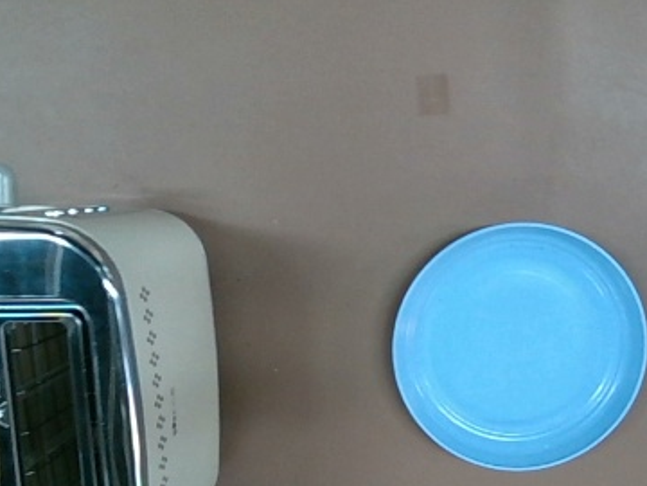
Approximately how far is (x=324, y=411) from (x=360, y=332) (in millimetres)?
73

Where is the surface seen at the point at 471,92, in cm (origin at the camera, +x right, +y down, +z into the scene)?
(11.3, -11.4, 53.2)

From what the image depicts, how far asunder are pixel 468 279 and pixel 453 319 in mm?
34

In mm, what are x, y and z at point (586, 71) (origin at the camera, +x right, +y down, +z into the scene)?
(199, -130, 520)

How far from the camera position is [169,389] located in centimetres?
45.0

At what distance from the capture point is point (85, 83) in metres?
0.56

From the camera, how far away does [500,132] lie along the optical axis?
20.95 inches

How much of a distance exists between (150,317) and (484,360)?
0.26 meters

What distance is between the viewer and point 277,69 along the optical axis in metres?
0.55

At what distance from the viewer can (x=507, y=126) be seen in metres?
0.53

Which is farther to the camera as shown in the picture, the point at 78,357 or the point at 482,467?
the point at 482,467

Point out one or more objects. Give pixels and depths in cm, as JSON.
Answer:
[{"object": "toaster", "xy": [162, 371], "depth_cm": 43.8}, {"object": "blue plate", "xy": [518, 346], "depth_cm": 53.8}]

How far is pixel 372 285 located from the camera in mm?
554

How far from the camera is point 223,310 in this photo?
569mm

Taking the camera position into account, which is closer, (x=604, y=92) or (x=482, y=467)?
(x=604, y=92)

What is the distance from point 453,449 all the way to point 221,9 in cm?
38.2

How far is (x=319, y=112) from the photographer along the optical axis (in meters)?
0.55

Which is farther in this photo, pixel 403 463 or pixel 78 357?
pixel 403 463
